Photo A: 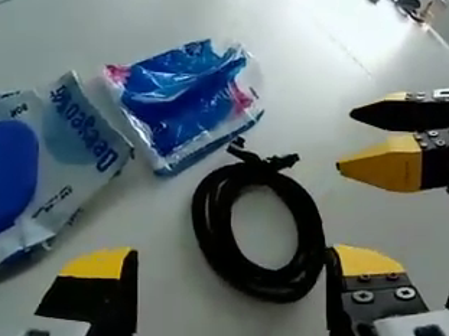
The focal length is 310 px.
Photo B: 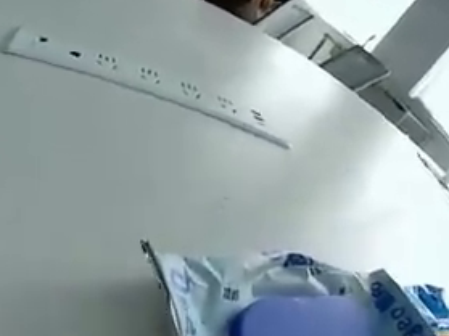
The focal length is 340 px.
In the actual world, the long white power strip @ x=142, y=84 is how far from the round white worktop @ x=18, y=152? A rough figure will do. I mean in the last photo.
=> 14 cm
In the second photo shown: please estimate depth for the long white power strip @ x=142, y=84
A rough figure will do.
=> 28 cm
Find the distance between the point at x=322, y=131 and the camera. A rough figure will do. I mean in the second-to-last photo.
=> 32 cm
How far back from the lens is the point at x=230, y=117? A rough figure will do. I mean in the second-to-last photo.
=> 27 cm
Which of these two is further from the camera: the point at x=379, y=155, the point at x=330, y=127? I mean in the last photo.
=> the point at x=379, y=155
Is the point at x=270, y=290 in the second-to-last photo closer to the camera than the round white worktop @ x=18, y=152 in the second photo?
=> no
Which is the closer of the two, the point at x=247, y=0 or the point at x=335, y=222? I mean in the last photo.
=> the point at x=335, y=222
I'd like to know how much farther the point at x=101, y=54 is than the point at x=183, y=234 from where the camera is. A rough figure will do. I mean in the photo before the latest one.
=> 5 cm
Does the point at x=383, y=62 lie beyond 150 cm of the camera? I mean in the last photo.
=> yes
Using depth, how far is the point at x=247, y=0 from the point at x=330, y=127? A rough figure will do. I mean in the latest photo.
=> 131 cm
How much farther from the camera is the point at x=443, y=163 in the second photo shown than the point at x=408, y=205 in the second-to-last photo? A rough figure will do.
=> 176 cm
